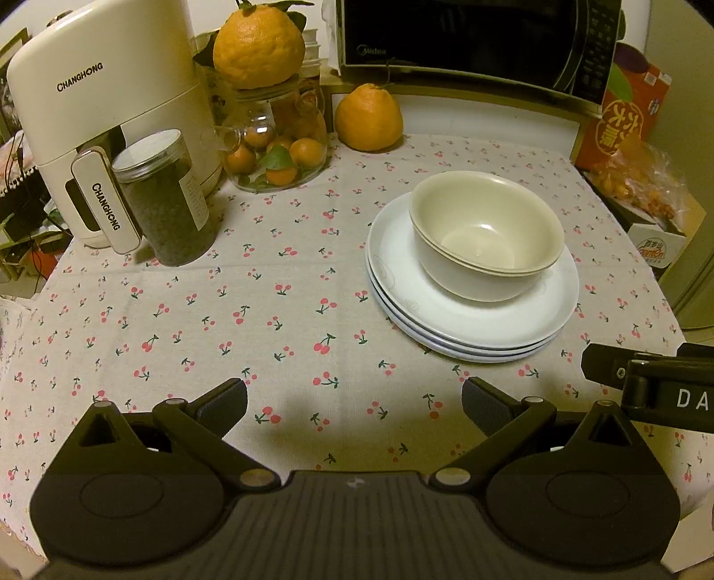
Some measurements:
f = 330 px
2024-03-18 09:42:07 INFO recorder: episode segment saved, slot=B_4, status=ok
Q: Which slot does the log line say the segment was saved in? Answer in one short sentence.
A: The segment was saved in slot B_4.
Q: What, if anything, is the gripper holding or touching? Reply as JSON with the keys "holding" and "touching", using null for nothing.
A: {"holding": null, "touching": null}
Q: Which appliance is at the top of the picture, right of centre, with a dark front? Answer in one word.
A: Microwave
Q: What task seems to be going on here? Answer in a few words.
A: Probably stacking or unstacking dishes
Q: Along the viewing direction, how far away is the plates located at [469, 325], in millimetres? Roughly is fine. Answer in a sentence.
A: The camera is 240 mm from the plates located at [469, 325].
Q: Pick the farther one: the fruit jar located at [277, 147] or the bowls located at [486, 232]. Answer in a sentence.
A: The more distant is the fruit jar.
